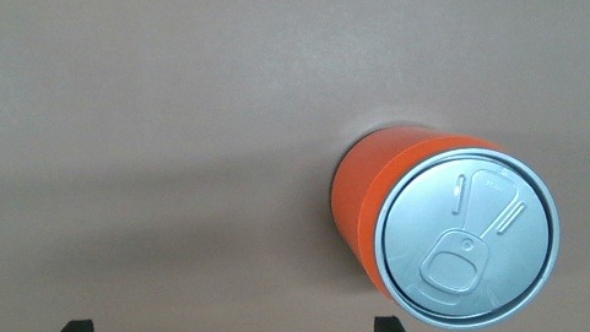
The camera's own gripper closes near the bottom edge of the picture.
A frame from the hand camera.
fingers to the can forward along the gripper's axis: 25 centimetres
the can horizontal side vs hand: right
